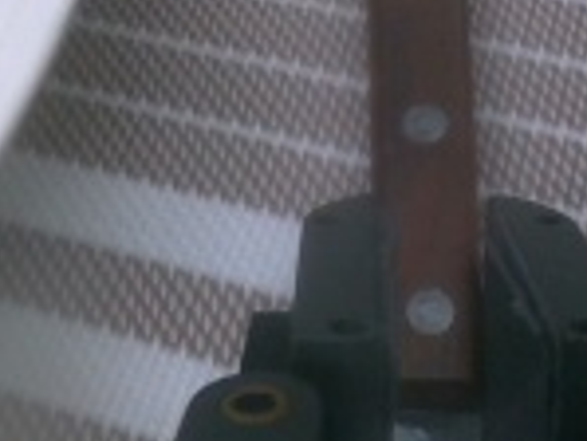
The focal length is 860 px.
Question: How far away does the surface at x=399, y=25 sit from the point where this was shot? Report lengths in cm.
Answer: roughly 10.0 cm

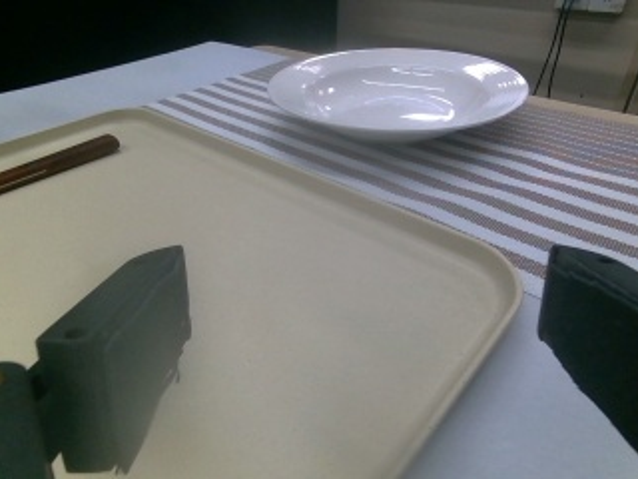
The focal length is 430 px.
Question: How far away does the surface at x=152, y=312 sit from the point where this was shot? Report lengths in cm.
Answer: roughly 7.6 cm

